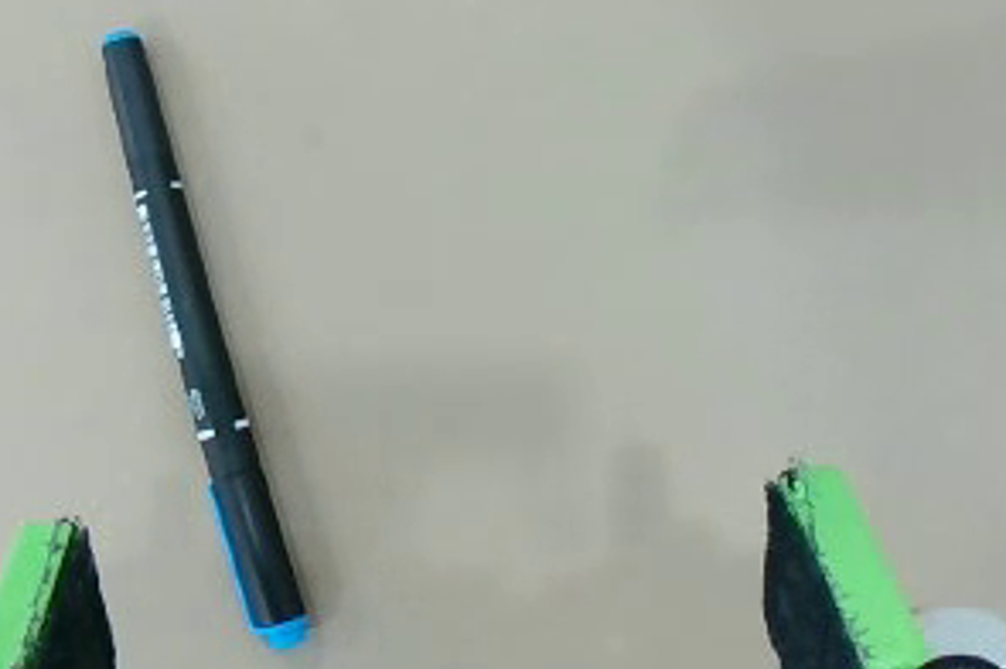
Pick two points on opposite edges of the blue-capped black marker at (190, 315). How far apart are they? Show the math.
True span ≈ 13.0 cm
Endpoints: (110, 36), (285, 646)
Apparent span = √((285 - 110)² + (646 - 36)²) = 635 px
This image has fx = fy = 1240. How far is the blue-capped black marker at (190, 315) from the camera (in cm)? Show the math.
Distance = focal length × true span / apparent span = 1240 × 13.0 / 635 = 25.4 cm
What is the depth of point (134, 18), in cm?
26.3
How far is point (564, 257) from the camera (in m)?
0.243
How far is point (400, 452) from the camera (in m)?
0.244
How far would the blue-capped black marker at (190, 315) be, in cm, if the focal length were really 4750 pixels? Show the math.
Distance = focal length × true span / apparent span = 4750 × 13.0 / 635 = 97.2 cm
